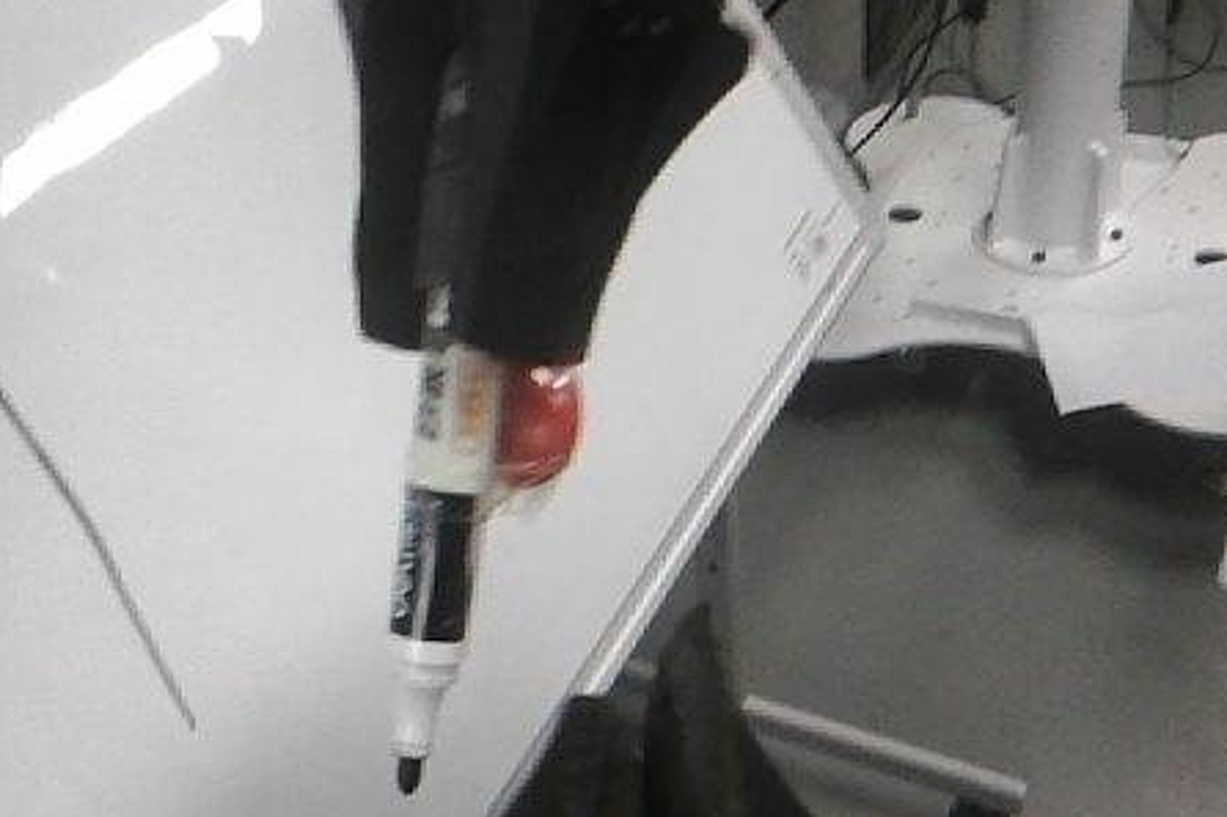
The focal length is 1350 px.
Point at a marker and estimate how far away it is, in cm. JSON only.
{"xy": [452, 444], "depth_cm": 22.9}
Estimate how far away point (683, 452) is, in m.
0.642
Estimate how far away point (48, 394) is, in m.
0.447
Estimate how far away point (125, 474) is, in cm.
45.9
